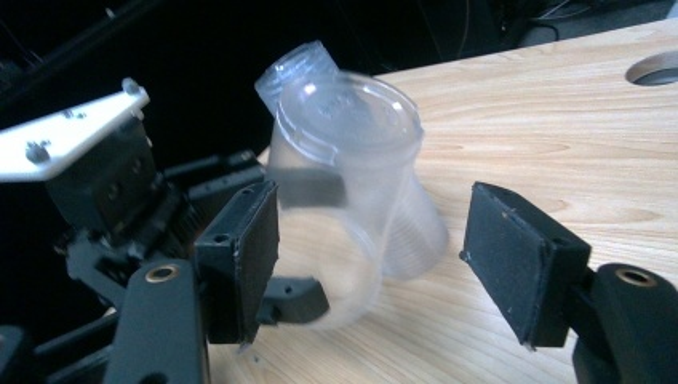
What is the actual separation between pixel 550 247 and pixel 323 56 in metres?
0.172

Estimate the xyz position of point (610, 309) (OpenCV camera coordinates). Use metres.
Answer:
(0.045, 0.020, 0.058)

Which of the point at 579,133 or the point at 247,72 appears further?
the point at 247,72

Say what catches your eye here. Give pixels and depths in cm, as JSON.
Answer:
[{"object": "held cup", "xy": [344, 175], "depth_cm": 11.1}]

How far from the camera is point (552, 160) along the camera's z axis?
29.1 cm

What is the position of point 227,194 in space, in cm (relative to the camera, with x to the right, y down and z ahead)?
(-6.1, 0.2, 19.0)

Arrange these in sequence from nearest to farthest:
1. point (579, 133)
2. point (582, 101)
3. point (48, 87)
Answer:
1. point (579, 133)
2. point (582, 101)
3. point (48, 87)

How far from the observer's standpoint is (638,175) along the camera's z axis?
0.242 m

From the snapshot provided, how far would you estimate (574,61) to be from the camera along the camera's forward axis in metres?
0.369

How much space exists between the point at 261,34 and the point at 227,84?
22.9 centimetres

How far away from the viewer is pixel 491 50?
1.530 meters

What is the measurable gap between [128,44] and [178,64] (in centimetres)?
13.8

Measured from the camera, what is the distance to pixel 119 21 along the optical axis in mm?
956

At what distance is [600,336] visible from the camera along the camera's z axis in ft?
0.201

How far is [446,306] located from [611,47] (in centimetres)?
32.4

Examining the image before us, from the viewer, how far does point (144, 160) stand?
0.596 ft

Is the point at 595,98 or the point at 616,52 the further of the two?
the point at 616,52

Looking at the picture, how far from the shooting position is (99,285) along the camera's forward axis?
0.151 meters
